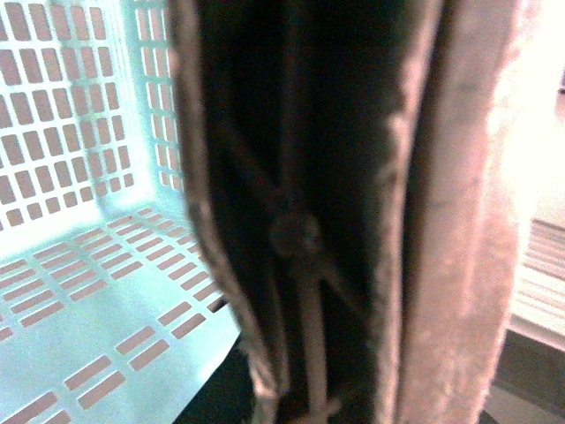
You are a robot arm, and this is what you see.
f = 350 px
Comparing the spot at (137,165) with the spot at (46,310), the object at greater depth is the spot at (137,165).
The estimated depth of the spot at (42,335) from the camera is 0.21 metres.
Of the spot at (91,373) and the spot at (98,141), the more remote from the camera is the spot at (98,141).
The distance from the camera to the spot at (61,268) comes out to 0.26 metres.
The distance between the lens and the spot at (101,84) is 0.28 metres.
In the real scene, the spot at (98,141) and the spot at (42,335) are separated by 0.16 metres, point to point.
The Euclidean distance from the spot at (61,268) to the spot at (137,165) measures 0.11 metres.
